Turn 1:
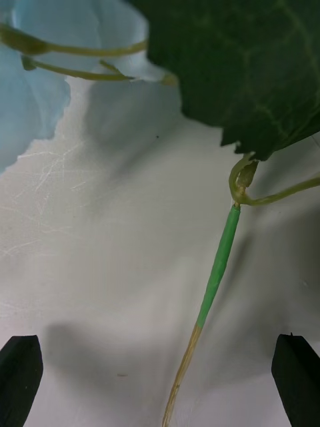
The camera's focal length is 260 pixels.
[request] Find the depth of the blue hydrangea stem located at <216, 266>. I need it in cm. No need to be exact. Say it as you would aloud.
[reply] ten centimetres
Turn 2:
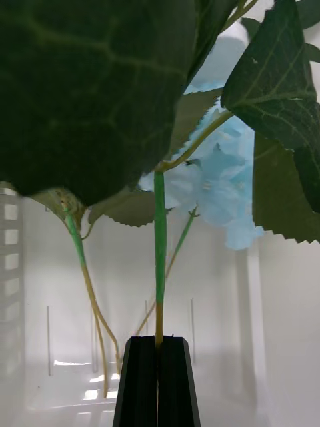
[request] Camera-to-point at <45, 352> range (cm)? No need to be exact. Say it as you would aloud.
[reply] twenty-eight centimetres
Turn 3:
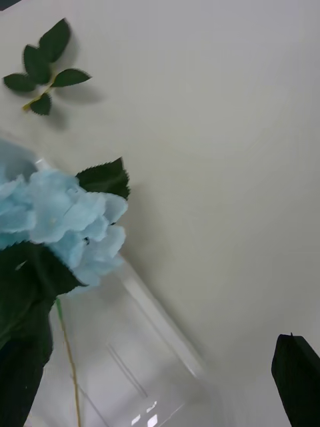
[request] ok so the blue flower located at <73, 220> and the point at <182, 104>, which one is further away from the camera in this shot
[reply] the point at <182, 104>
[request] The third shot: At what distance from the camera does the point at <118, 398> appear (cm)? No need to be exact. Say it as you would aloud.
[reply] twenty-nine centimetres
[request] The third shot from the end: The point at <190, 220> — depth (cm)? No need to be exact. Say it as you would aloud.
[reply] ten centimetres
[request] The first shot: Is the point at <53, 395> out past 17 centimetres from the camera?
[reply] no
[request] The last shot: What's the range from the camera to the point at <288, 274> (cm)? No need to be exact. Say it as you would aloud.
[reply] thirty-three centimetres
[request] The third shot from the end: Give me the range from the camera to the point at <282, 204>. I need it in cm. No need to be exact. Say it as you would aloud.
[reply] ten centimetres
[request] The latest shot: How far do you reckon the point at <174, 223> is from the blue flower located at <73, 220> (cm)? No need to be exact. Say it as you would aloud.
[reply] fifteen centimetres
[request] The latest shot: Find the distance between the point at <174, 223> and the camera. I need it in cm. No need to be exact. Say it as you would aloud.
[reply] thirty-three centimetres
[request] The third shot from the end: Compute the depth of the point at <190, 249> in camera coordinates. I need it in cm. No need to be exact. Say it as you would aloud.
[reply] ten centimetres
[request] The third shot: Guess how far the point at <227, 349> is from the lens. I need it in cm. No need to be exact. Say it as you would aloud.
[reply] thirty-one centimetres
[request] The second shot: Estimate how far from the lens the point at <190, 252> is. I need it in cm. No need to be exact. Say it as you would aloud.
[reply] thirty centimetres
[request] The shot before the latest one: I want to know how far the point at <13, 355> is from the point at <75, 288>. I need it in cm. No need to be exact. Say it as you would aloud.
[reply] nine centimetres
